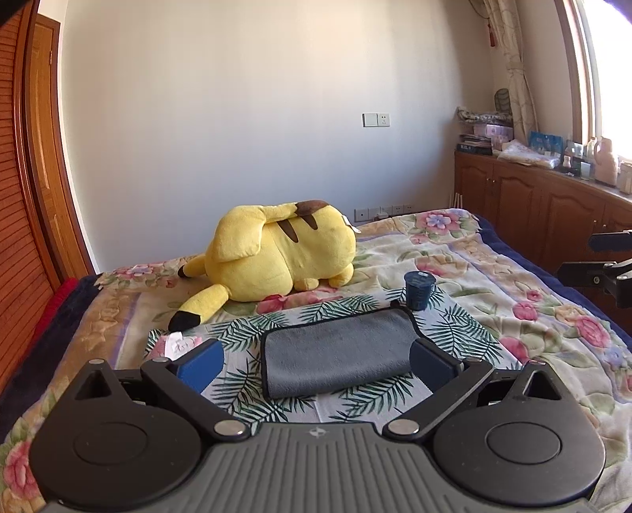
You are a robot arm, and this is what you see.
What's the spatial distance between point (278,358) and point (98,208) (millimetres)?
roughly 1623 millimetres
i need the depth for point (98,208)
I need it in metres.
roughly 1.362 metres
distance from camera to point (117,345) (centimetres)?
roughly 52.0 centimetres
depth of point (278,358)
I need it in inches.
roughly 18.8 inches
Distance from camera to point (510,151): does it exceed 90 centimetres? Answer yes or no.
yes
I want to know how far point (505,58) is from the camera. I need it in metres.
roughly 1.144 metres
